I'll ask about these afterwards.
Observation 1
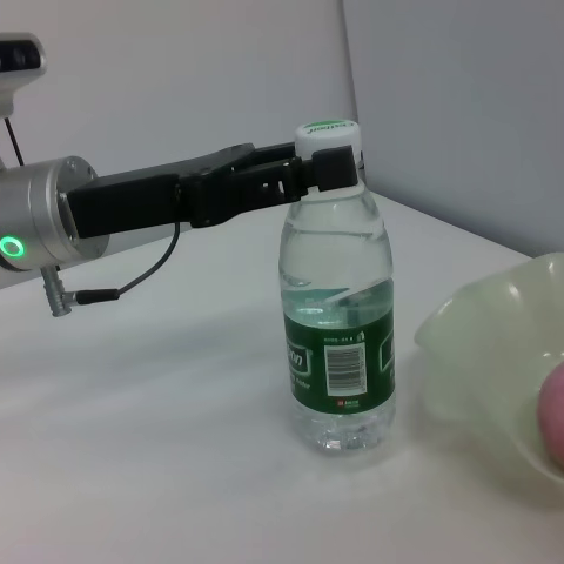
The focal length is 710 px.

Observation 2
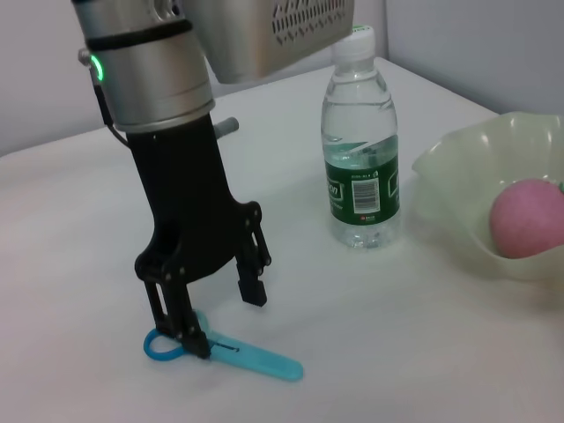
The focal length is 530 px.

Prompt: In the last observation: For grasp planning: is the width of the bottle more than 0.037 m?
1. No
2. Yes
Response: 2

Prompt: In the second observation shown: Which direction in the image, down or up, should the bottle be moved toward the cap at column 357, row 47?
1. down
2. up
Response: 2

